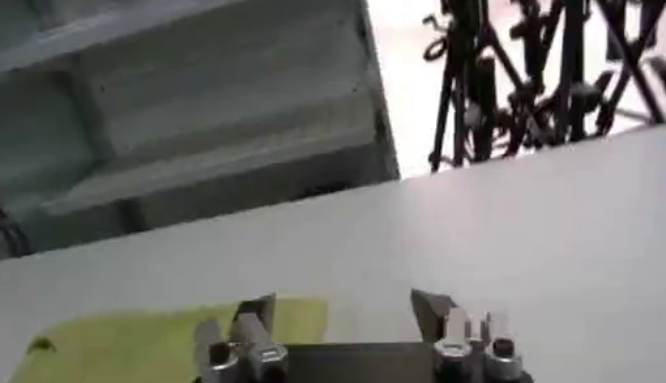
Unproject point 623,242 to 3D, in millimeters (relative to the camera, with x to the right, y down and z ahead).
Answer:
(224, 39, 328)

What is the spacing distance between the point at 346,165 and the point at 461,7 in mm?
566

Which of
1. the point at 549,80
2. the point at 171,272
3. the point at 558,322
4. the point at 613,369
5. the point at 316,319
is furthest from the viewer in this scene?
the point at 549,80

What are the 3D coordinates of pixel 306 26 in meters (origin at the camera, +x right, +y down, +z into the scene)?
(-0.078, -0.473, 1.273)

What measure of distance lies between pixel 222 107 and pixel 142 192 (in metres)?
0.41

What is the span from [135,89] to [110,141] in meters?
0.21

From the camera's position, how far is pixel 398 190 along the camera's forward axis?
20.50 inches

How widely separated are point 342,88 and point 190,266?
3.151ft

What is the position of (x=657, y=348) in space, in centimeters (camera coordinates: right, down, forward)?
(18.5, 8.9, 23.8)

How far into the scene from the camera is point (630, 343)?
0.806 feet

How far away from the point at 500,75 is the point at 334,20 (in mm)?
490

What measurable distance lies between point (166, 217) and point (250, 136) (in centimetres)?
52.2

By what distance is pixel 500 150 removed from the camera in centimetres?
110.4

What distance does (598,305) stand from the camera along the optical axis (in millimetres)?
278

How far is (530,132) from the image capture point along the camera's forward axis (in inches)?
45.18

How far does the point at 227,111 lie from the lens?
138.5 cm

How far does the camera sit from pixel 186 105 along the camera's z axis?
1.39m

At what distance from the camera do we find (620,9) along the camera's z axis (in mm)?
1064

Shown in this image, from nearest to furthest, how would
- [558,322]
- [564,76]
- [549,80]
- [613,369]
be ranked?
[613,369] → [558,322] → [564,76] → [549,80]

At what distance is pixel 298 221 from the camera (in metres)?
0.51

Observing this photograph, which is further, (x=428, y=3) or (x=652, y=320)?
(x=428, y=3)

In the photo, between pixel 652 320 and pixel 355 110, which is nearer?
pixel 652 320

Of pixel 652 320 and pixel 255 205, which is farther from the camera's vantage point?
pixel 255 205
